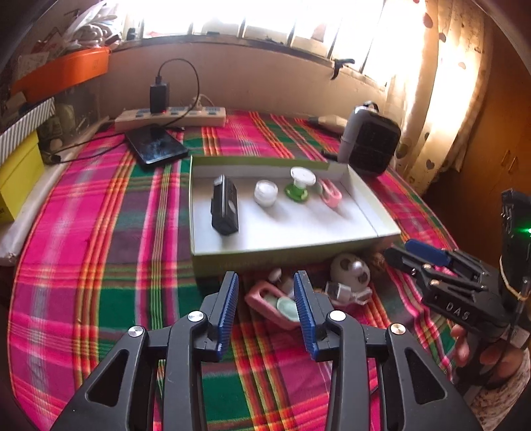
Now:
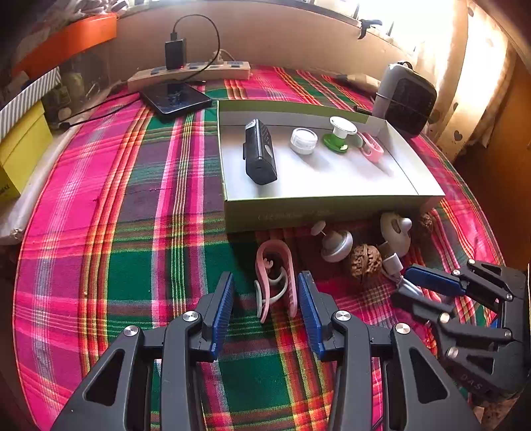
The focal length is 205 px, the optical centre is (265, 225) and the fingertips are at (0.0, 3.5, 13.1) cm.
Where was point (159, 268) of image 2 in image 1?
[141, 303]
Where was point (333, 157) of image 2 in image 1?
[293, 206]
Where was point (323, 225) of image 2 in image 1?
[278, 272]
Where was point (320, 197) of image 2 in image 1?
[275, 249]
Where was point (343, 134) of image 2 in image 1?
[302, 185]
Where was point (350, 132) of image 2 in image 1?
[309, 183]
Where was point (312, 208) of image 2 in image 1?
[269, 257]
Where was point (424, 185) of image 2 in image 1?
[381, 225]
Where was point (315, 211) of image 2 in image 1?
[271, 259]
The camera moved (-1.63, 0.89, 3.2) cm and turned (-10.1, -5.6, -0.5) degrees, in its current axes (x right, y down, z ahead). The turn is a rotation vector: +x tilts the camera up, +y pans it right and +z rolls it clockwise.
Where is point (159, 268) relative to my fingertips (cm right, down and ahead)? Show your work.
In image 1: (141, 303)
Lens distortion: too large to triangulate
Depth by eye ≈ 12.3 cm
Right of the camera ≈ -7.2 cm
Down from the camera ≈ 2.9 cm
From the fingertips = (right, down, depth) − fingertips = (-7.2, 2.9, 12.3) − (0.0, 3.5, 13.1) = (-7.2, -0.6, -0.8) cm
Would closing now pinch that exact spot? no
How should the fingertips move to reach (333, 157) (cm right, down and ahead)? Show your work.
In image 1: (293, 206)
Lens distortion: too large to triangulate
Depth by eye ≈ 21.1 cm
Right of the camera ≈ 7.5 cm
Down from the camera ≈ -7.6 cm
From the fingertips = (right, down, depth) − fingertips = (7.5, -7.6, 21.1) − (0.0, 3.5, 13.1) = (7.5, -11.1, 8.0) cm
Would closing now pinch that exact spot? no
